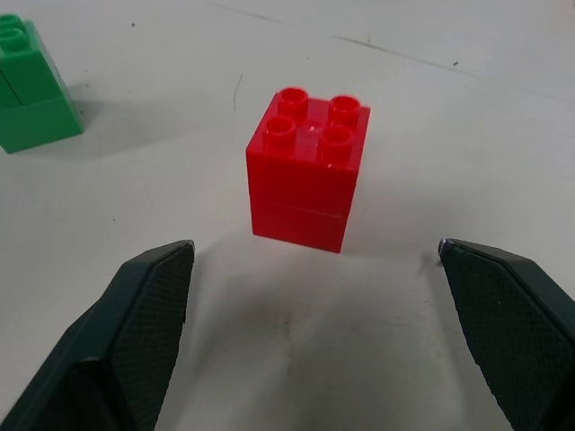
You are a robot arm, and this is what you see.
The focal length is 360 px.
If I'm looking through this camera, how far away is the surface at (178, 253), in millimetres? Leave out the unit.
86
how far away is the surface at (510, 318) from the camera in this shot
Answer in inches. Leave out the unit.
2.8
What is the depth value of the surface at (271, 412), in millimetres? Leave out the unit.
83
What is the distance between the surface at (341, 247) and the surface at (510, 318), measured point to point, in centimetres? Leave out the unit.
5.2
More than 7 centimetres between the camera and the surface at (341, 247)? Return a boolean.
true
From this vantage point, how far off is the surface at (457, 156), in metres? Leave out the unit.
0.141
